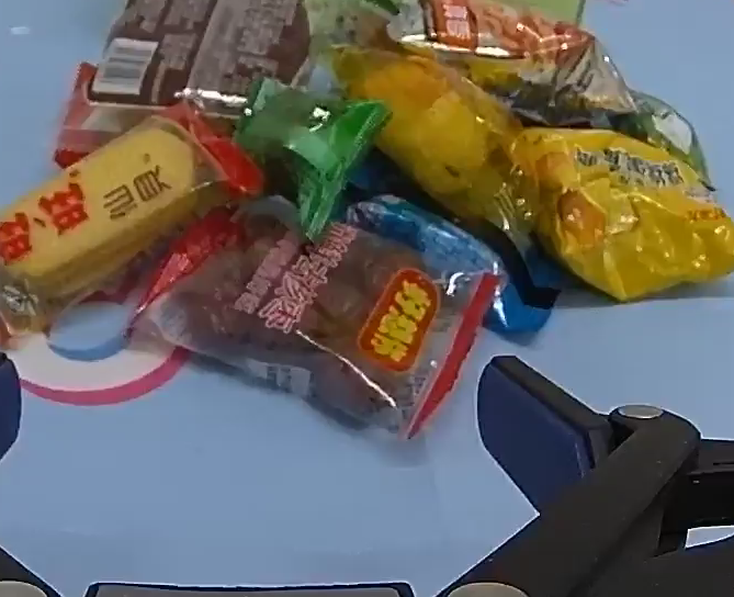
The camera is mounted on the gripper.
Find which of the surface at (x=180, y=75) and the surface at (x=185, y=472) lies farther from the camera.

The surface at (x=180, y=75), it's more distant.

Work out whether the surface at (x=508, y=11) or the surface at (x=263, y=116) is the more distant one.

The farther one is the surface at (x=508, y=11).

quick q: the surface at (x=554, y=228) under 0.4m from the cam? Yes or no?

yes

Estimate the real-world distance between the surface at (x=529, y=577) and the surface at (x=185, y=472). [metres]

Somewhere around 0.170m.

